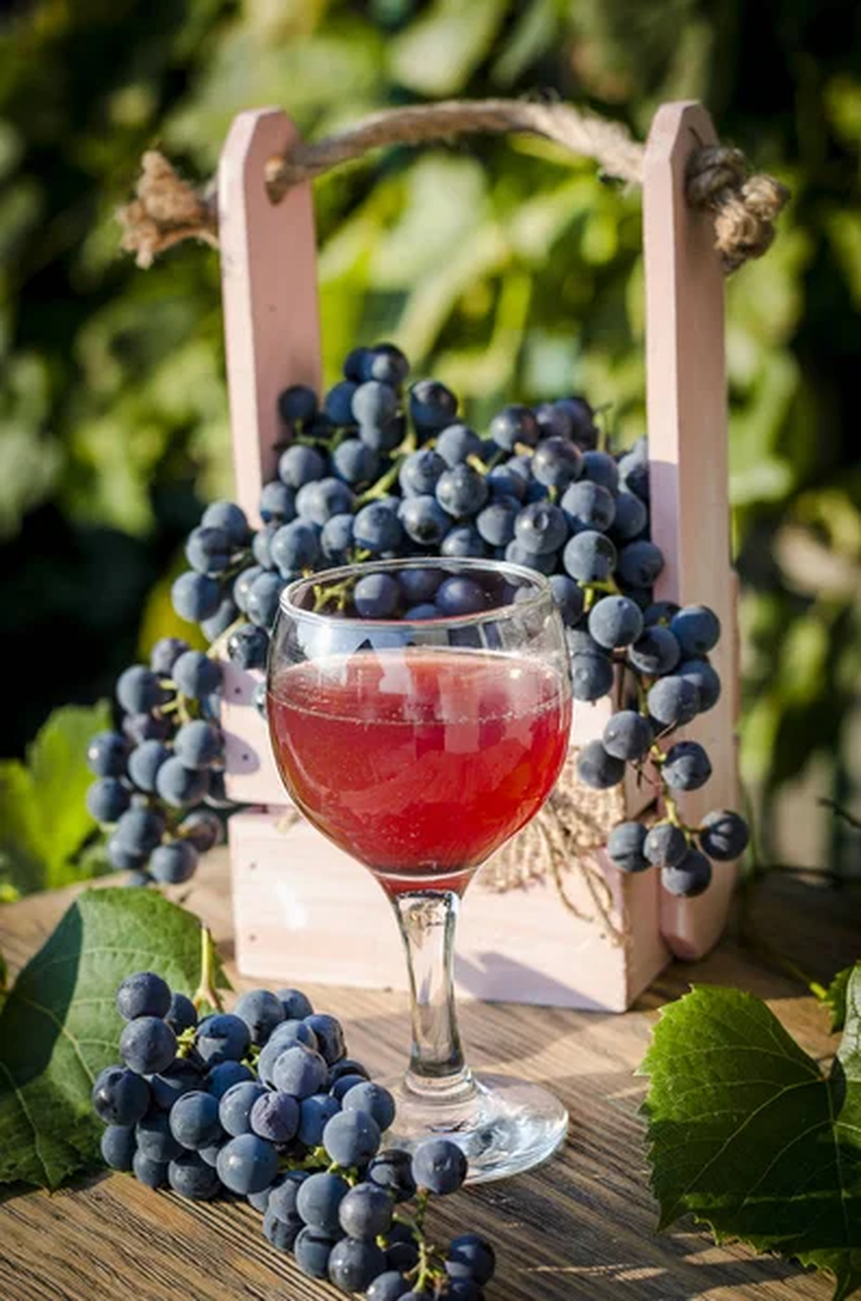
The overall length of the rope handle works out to 191 mm.
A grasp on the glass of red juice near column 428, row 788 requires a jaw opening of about 65 mm.
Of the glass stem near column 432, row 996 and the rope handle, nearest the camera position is the glass stem.
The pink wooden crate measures 148 mm across.
